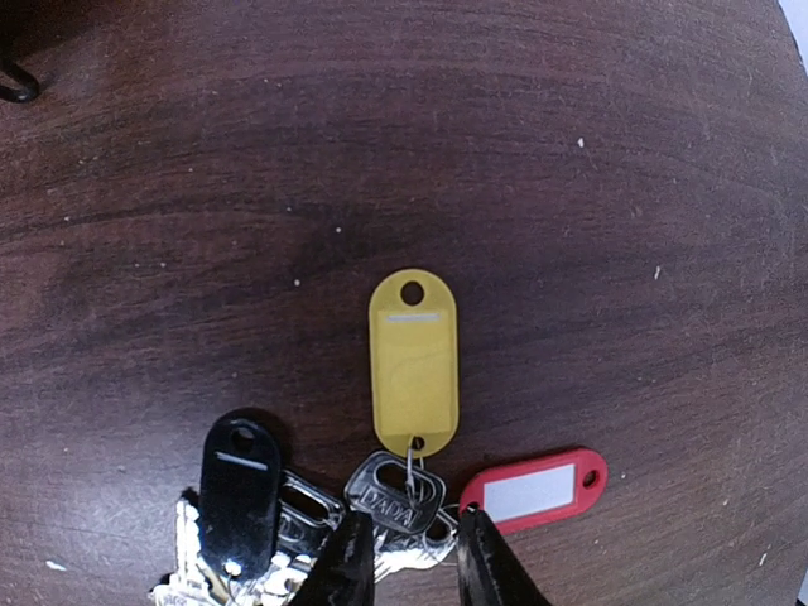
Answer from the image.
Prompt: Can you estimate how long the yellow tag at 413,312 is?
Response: 4.9 cm.

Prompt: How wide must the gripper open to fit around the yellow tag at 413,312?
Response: 2.2 cm.

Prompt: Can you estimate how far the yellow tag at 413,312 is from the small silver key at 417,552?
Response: 6.8 cm.

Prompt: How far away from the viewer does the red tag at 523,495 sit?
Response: 11.2 cm.

